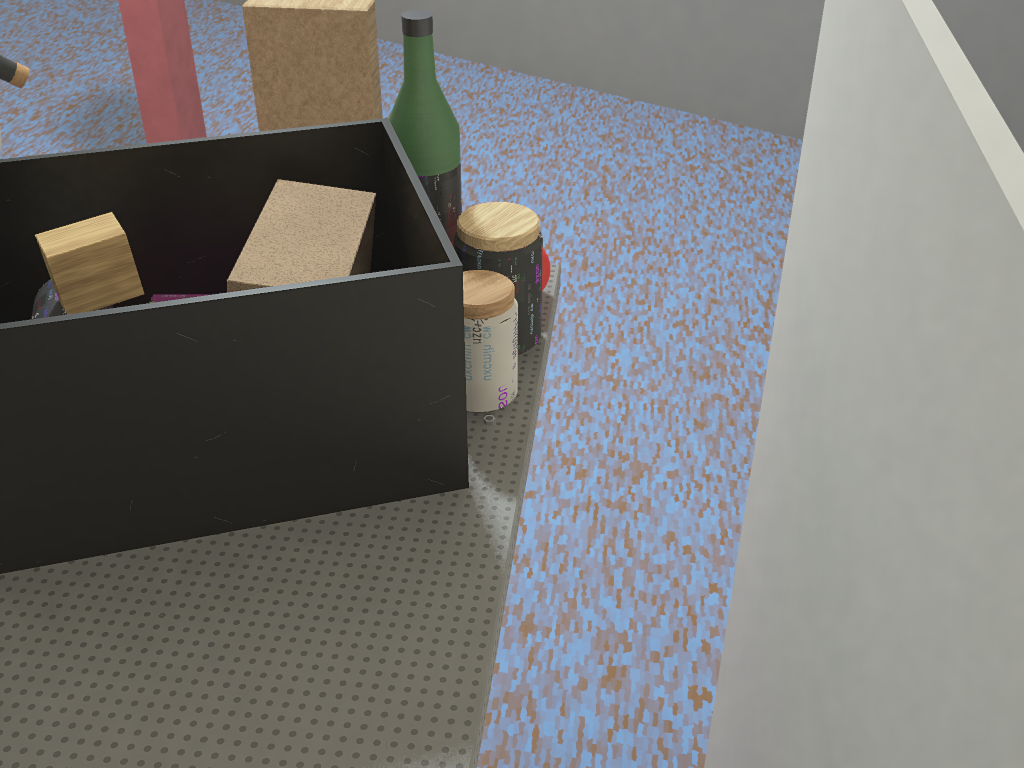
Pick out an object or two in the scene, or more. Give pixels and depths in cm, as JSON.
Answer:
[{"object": "jar", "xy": [490, 340], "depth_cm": 101.8}]

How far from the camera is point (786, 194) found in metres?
3.545

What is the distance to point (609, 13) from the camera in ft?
13.385

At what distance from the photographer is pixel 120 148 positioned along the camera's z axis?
1031 millimetres

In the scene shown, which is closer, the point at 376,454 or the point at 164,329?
the point at 164,329

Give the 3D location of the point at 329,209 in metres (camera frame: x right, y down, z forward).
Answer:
(-0.164, -0.157, 1.020)

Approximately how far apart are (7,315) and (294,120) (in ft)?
5.014

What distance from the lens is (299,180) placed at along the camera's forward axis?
3.587ft

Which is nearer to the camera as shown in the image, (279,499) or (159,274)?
(279,499)

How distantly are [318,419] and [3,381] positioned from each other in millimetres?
230

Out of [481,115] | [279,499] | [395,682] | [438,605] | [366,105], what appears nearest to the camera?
[395,682]

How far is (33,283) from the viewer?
42.43 inches

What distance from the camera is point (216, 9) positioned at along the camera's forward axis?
5083mm

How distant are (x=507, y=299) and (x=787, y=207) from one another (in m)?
2.644

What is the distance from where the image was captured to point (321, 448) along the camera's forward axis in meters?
0.914

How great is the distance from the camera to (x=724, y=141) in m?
3.882

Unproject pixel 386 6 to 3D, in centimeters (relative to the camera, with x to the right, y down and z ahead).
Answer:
(-51.5, -154.8, 464.6)

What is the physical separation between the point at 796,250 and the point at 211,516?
0.651 metres
